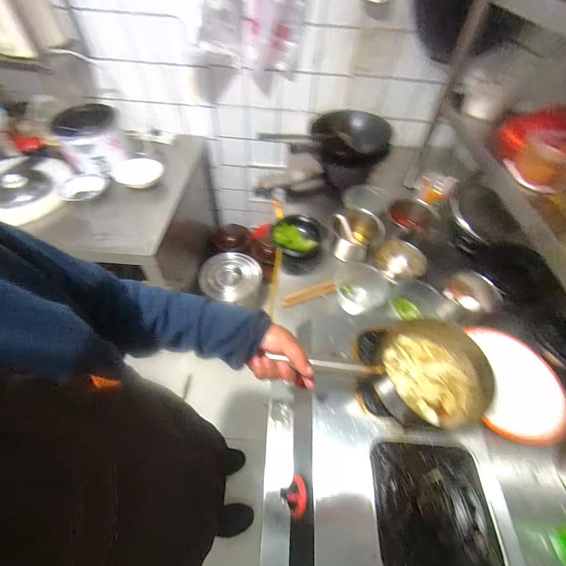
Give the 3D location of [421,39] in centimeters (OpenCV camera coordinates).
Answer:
(51.0, -89.5, 100.4)

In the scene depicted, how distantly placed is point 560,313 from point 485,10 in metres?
0.859

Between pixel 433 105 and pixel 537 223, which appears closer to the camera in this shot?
pixel 537 223

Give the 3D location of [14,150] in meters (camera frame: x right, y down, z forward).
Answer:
(-1.094, -0.537, 1.112)

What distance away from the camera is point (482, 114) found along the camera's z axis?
789 millimetres

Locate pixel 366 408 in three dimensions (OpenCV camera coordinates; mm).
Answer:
(159, 239, 519)

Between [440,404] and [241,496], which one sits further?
[241,496]

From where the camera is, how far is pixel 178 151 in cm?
133.9

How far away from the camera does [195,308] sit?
39.9cm

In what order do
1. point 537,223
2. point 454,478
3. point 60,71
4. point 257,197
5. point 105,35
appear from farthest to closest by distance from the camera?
point 257,197, point 60,71, point 105,35, point 537,223, point 454,478

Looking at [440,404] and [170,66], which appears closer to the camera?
[440,404]

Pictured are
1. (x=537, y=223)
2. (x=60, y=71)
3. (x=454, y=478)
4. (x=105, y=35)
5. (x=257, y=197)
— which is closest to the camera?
(x=454, y=478)

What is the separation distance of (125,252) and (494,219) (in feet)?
4.026

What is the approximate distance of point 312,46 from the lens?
1.036 m

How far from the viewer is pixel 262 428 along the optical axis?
130.8cm

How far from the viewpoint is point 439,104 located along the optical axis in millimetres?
1087

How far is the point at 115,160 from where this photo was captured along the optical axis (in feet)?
3.376

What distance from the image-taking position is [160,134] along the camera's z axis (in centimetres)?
124.7

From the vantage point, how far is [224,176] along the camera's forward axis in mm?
1516

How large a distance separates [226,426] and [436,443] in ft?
3.605

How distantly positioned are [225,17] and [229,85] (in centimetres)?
21.1

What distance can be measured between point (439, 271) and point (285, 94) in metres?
0.978

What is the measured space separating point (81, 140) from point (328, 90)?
98.4cm
